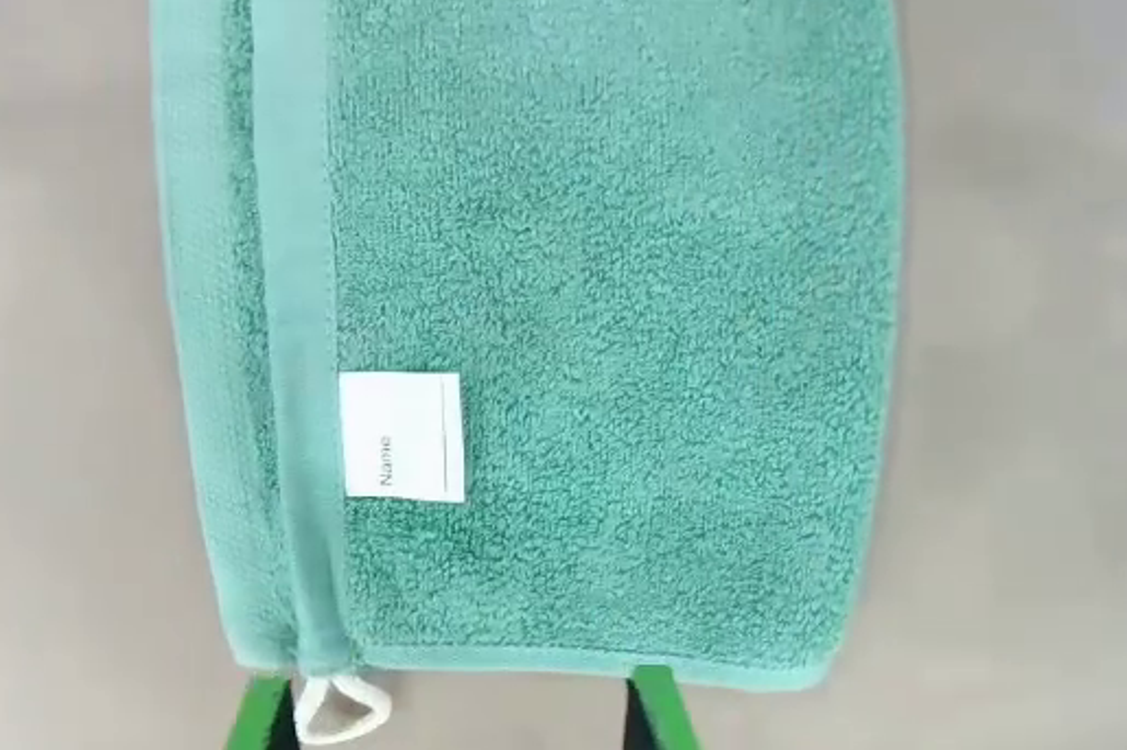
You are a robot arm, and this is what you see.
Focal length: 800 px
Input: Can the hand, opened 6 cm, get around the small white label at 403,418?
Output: yes
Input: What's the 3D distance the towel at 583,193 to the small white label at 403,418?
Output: About 7.1 cm apart.
